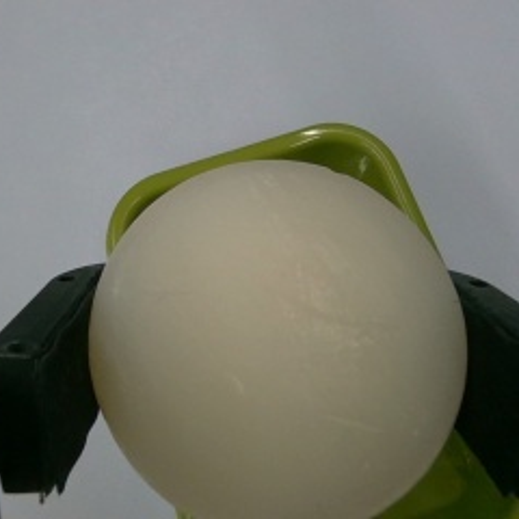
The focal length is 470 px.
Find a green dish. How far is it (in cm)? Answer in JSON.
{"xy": [455, 491], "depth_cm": 13.3}
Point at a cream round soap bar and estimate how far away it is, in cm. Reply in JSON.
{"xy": [280, 340], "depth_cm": 6.9}
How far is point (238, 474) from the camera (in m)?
0.070
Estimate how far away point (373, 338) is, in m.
0.070
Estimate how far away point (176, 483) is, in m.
0.073
